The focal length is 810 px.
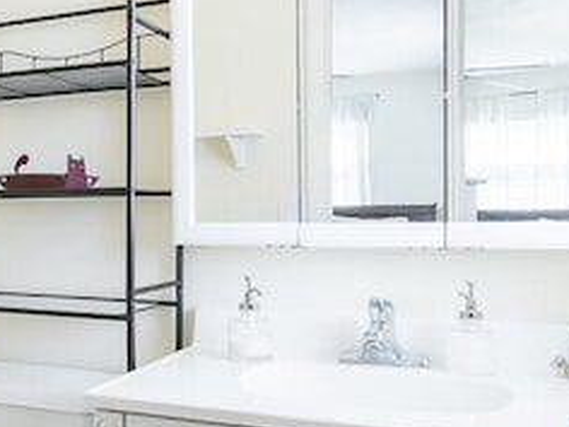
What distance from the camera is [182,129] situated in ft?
5.90

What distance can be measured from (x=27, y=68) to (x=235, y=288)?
0.77m

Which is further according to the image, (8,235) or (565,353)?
(8,235)

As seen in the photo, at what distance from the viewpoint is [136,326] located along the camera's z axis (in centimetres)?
183

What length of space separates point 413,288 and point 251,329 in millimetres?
339

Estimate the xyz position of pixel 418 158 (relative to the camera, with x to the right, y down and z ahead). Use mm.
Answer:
(254, -103, 1675)

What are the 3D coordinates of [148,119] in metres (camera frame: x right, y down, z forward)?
(-0.32, -0.22, 1.91)

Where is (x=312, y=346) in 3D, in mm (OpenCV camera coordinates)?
(55, 284, 1725)

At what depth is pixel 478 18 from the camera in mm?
1652

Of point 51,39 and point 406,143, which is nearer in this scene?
point 406,143

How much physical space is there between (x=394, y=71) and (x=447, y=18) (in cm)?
13

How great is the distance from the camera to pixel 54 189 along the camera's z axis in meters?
1.79

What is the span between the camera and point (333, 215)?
1713 millimetres

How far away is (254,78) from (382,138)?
31cm

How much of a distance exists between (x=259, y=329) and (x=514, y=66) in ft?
2.30

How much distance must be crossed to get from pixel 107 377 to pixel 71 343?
16cm

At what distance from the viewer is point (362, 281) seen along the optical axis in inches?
68.2

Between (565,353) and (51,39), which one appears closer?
(565,353)

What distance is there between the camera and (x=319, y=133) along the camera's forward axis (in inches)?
68.4

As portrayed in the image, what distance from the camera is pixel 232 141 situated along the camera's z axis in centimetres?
178

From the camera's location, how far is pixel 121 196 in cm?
178
